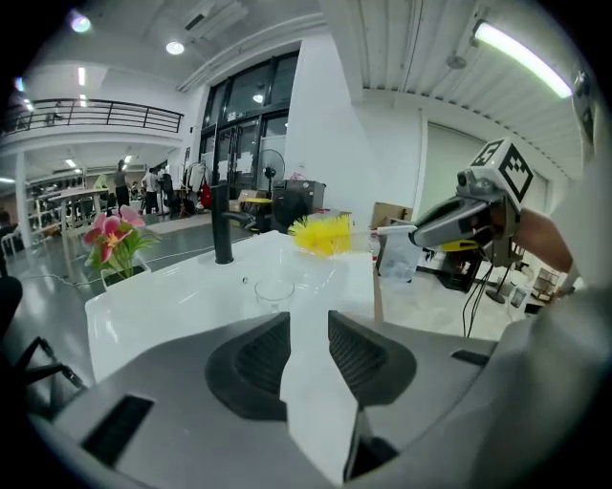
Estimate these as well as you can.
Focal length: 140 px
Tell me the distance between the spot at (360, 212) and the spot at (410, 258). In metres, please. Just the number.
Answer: 1.06
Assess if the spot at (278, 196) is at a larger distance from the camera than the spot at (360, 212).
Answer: No
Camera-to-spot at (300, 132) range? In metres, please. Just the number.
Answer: 2.25
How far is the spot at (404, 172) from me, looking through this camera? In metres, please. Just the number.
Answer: 1.93
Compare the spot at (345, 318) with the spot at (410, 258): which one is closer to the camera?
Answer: spot at (345, 318)
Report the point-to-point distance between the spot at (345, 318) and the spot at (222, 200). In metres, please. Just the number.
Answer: 0.32
